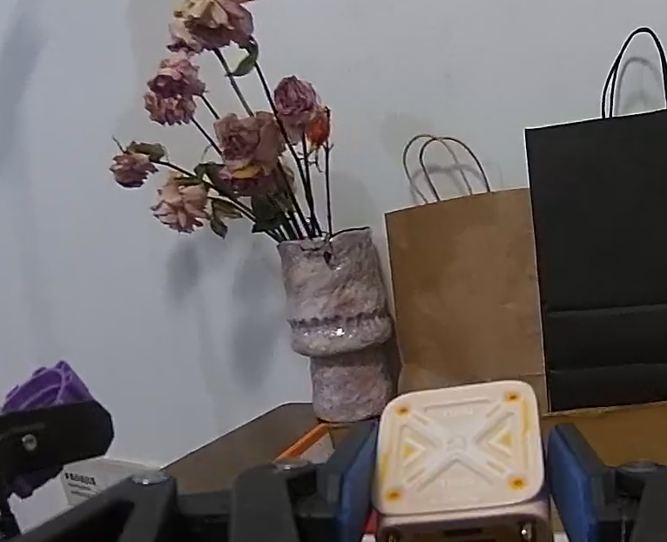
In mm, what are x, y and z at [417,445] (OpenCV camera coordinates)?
(17, 36, 131)

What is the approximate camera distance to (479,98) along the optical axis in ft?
2.565

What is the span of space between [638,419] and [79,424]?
1.434ft

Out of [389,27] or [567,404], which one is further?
[389,27]

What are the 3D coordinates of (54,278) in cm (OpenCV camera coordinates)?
(-60.7, 1.3, 130.7)

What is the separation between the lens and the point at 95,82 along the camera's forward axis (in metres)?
1.169

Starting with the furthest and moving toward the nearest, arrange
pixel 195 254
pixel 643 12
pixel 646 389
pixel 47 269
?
pixel 47 269, pixel 195 254, pixel 643 12, pixel 646 389

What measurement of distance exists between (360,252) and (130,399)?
0.663m

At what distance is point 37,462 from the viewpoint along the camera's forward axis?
0.163 metres

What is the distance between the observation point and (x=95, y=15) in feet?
3.801

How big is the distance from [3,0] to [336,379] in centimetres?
127.4

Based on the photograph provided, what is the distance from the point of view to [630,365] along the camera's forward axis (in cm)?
61.6

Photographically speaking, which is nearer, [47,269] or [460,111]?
[460,111]

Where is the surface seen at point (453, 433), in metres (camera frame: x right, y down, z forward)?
(0.024, 0.034, 0.130)

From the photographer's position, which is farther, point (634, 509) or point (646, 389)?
point (646, 389)

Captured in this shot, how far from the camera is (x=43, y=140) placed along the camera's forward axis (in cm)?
128.3

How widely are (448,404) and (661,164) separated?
1.810 feet

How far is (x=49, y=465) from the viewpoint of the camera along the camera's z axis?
167mm

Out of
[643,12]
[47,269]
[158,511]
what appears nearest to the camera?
[158,511]

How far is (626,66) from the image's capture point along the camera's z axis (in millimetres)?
679

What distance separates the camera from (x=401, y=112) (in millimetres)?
841

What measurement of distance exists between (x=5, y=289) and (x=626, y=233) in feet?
4.515

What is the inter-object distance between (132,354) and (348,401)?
21.89 inches
